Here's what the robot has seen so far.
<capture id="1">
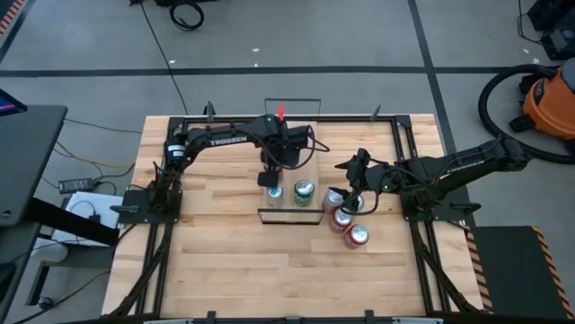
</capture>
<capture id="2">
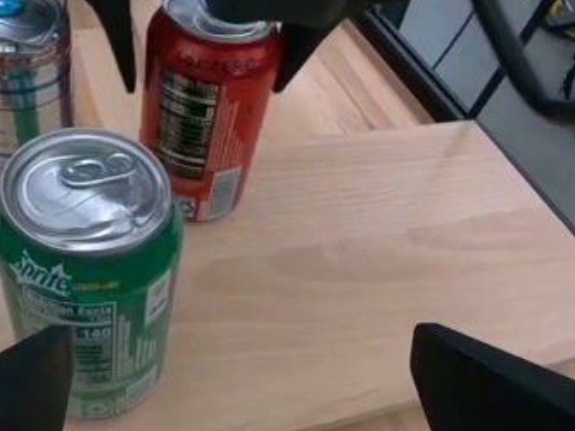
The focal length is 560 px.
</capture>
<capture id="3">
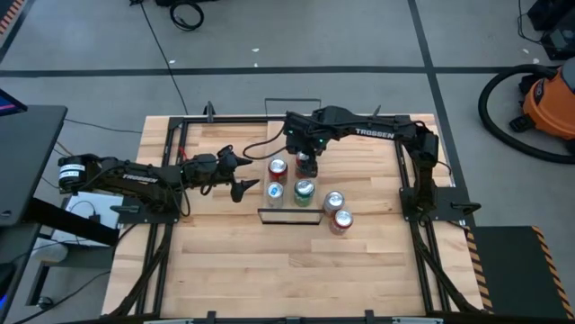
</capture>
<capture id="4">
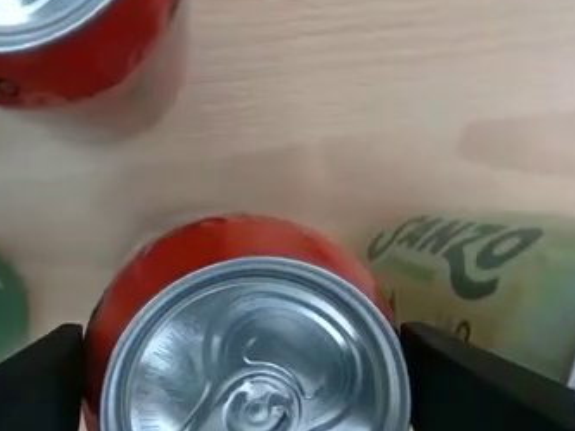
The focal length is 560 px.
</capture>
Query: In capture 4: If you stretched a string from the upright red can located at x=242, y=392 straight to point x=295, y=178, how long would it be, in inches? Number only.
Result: 5
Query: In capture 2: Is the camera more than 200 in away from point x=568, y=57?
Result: No.
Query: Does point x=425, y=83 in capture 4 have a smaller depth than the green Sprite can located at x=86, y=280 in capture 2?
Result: No.
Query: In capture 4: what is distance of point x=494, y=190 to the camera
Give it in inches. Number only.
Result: 9
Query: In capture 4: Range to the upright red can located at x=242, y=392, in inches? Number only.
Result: 4
